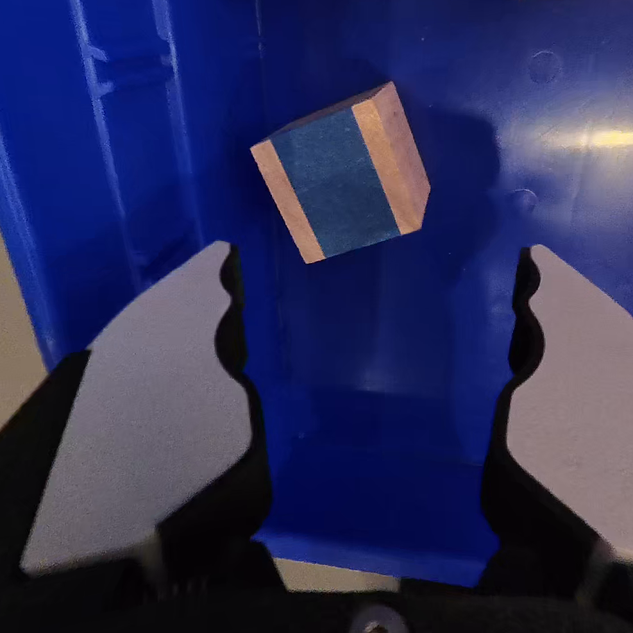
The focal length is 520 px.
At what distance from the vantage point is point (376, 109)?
0.434 ft

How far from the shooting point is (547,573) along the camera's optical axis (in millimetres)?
69

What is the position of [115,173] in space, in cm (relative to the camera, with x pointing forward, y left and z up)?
(12.1, 4.4, 3.3)

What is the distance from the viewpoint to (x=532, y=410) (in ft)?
0.253

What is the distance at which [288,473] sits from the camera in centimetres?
24.5

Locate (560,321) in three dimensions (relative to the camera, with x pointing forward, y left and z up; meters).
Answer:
(0.094, -0.047, -0.001)

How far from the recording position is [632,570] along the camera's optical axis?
0.058m

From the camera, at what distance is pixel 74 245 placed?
0.374ft

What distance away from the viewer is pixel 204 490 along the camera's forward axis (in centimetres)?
7.1

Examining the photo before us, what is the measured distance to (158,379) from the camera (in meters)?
0.089

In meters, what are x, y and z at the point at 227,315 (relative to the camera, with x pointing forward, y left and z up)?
(0.102, 0.016, 0.001)

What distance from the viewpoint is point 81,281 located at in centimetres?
11.8

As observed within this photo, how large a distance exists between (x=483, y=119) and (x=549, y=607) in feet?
0.483
